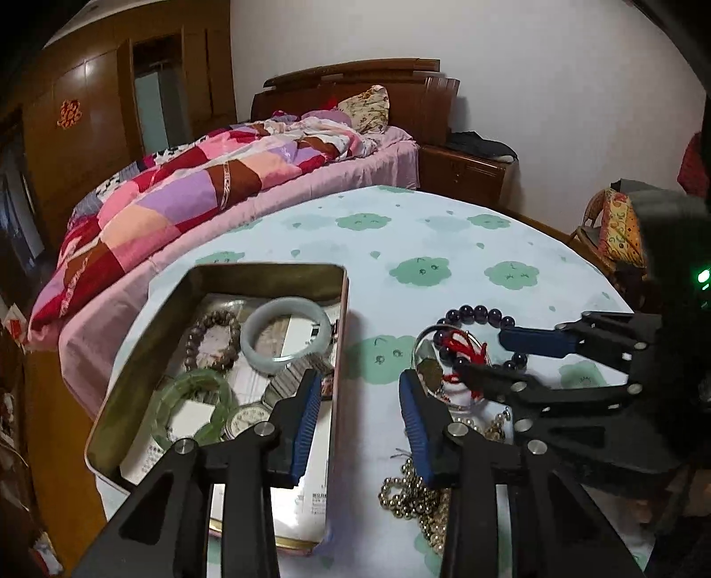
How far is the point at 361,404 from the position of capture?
0.575 feet

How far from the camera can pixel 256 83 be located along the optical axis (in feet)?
6.918

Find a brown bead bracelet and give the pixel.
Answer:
(213, 340)

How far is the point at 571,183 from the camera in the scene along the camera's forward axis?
3.970 ft

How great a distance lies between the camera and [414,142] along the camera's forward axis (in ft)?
4.634

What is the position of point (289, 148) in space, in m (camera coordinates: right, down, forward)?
(-0.299, -0.679, 1.009)

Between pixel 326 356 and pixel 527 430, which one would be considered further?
pixel 326 356

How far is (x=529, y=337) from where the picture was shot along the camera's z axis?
154mm

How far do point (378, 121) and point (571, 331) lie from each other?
5.471ft

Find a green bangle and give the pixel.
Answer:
(196, 407)

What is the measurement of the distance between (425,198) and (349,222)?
0.462 ft

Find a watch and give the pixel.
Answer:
[249, 420]

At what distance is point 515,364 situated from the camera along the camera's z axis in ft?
0.603

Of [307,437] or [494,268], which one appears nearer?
[307,437]

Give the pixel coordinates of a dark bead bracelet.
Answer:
[480,314]

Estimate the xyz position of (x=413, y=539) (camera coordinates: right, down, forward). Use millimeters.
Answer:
(30, 128, 107)

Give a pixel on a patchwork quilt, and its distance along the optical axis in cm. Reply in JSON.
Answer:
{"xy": [187, 191], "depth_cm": 67.0}

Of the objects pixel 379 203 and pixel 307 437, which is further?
pixel 379 203

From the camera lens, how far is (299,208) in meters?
0.378

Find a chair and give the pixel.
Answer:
[593, 210]

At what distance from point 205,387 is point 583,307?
0.368m

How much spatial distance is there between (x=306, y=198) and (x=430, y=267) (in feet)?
2.599

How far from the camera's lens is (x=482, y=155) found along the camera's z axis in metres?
1.257
